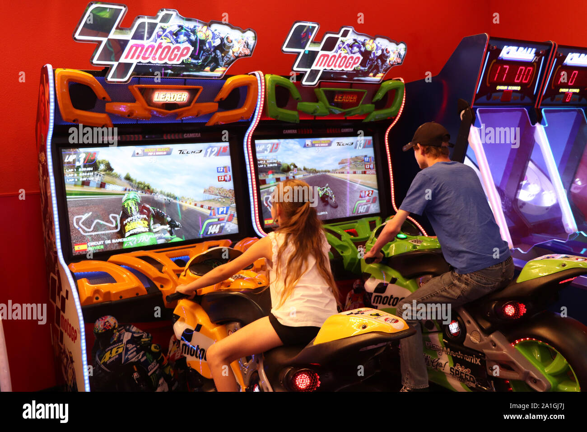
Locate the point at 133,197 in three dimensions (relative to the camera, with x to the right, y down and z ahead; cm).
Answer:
(-96, -11, 297)

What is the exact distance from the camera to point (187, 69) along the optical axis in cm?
282

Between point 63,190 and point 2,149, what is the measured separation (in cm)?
85

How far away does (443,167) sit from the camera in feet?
8.25

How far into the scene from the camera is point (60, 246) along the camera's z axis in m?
2.67

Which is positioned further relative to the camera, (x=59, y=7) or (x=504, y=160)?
(x=504, y=160)

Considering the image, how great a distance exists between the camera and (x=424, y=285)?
2.64 meters

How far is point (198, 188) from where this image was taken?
3.20 metres

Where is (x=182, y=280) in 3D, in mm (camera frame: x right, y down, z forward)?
(-599, 350, 2662)

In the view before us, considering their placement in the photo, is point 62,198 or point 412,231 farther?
point 412,231

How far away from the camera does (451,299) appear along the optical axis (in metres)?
2.51

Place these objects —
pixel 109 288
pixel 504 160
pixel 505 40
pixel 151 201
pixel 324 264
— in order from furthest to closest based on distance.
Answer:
pixel 504 160
pixel 505 40
pixel 151 201
pixel 109 288
pixel 324 264

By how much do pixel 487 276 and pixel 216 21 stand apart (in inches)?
78.3

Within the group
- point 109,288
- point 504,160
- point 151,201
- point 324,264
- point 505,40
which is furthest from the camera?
point 504,160

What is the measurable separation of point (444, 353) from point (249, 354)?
50.6 inches

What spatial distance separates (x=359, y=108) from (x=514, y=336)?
6.34ft

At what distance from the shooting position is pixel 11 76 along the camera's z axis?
327 centimetres

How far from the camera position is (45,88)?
104 inches

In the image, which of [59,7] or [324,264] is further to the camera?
[59,7]

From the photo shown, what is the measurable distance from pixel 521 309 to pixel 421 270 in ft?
2.21

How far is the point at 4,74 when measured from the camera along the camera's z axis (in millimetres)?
3248

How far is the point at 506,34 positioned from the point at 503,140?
7.05ft

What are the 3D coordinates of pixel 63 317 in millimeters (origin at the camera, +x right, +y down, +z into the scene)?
(-1278, 567, 2742)
